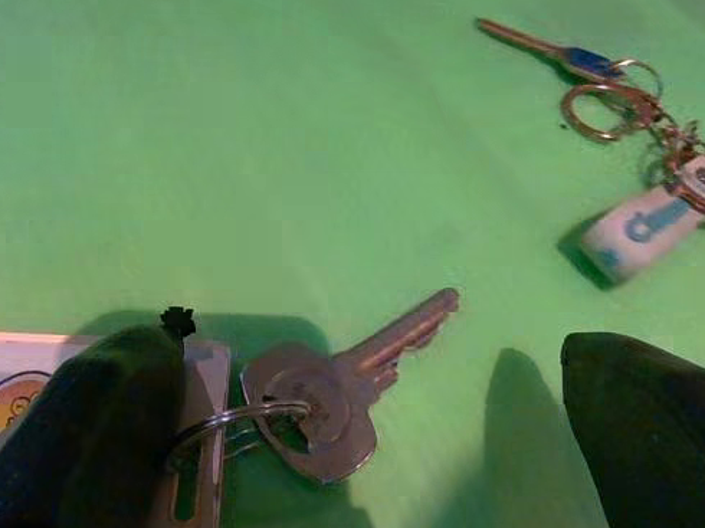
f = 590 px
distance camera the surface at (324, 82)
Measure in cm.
16.1

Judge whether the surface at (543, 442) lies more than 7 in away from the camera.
Nope.

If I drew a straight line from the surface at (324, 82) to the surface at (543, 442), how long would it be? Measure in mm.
107

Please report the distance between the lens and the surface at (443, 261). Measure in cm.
13.3

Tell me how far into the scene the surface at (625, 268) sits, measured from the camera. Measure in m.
0.132

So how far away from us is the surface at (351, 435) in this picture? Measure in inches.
4.1

